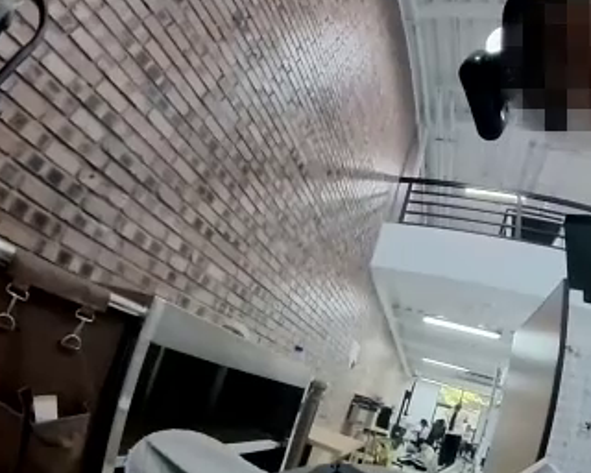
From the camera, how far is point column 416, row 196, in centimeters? 361.7
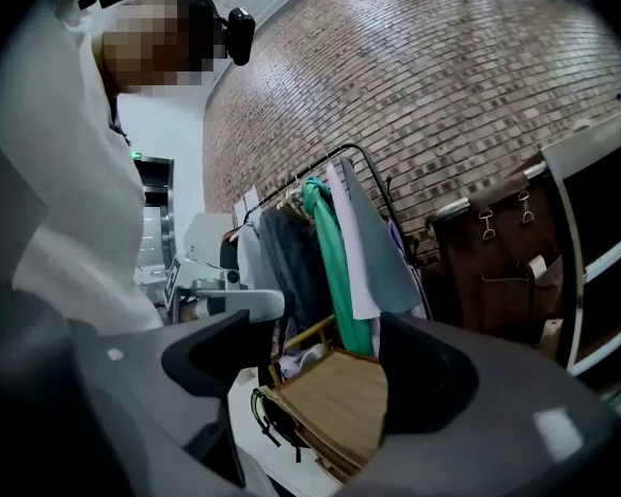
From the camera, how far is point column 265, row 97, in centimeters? 131.8
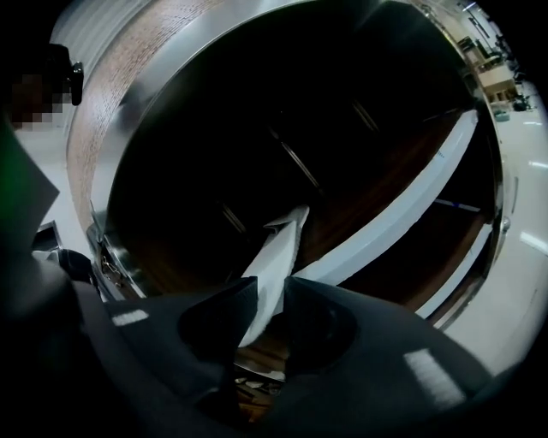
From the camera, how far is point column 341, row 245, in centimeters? 13.3
